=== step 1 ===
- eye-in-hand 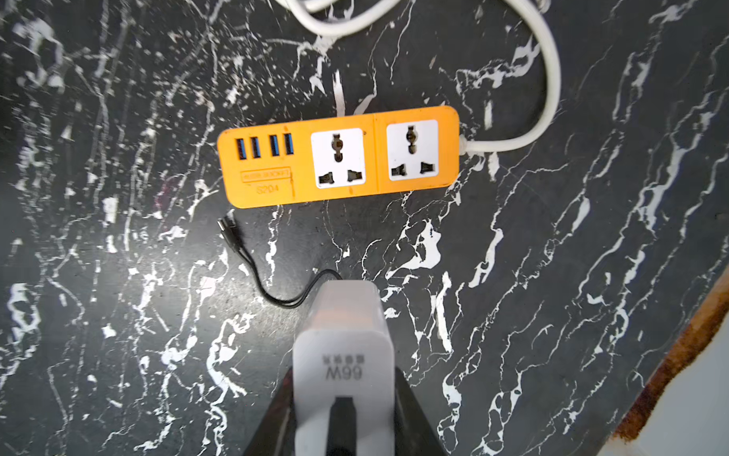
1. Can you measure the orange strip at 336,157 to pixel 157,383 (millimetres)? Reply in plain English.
Roughly 257 millimetres.
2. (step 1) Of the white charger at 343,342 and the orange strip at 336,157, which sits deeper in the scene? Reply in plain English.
The orange strip is farther.
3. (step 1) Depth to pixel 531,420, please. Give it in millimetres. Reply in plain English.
Looks like 281 millimetres.
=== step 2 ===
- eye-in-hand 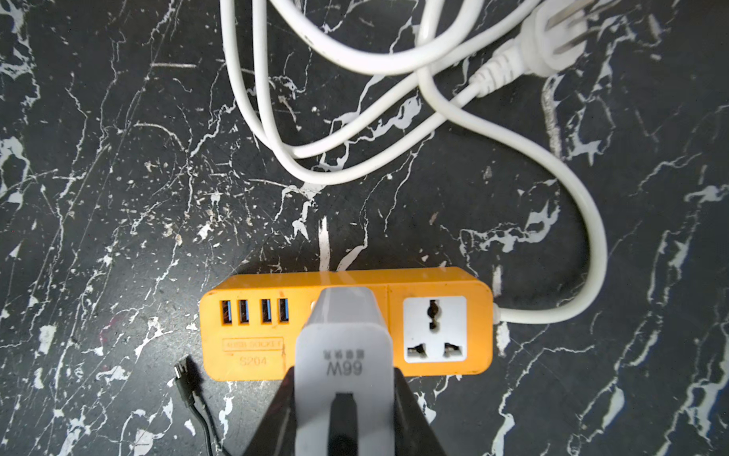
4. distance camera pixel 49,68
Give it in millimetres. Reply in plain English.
That's 153 millimetres.
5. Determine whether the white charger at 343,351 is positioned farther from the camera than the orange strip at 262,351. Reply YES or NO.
NO.
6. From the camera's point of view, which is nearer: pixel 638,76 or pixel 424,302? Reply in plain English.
I'd say pixel 424,302.
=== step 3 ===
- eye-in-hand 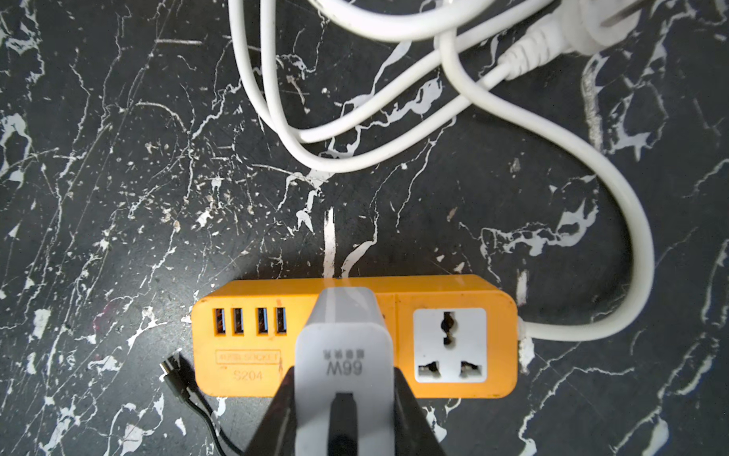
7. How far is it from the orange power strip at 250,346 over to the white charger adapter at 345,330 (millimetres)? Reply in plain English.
75 millimetres or so.
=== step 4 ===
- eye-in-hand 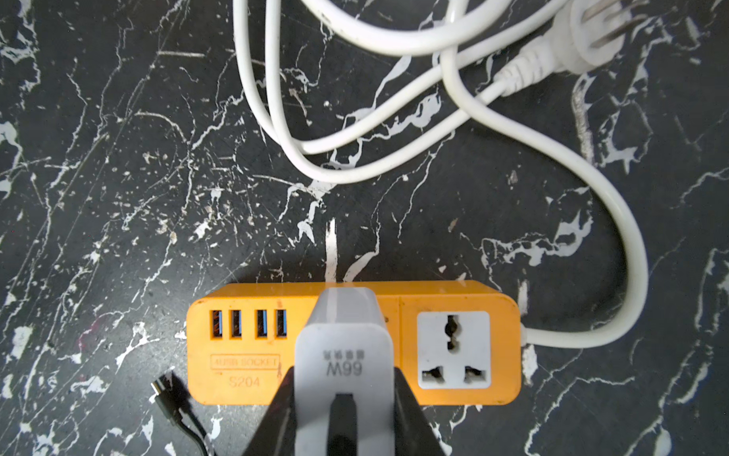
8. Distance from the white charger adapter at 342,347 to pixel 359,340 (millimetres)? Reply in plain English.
Just about 5 millimetres.
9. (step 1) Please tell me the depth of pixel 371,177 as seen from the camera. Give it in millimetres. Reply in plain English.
I'd say 182 millimetres.
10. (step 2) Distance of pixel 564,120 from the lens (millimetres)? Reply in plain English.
It's 175 millimetres away.
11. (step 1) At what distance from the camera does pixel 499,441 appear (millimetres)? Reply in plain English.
Estimated at 283 millimetres.
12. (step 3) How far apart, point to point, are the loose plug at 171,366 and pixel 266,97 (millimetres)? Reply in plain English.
Close to 165 millimetres.
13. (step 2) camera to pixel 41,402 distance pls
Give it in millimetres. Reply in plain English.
About 168 millimetres.
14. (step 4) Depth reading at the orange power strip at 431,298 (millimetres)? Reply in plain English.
It's roughly 125 millimetres from the lens.
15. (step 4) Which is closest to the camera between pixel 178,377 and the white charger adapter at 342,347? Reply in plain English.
Looks like the white charger adapter at 342,347.
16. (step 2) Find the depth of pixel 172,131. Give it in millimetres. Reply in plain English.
161 millimetres from the camera.
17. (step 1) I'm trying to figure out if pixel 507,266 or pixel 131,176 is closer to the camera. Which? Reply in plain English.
It's pixel 131,176.
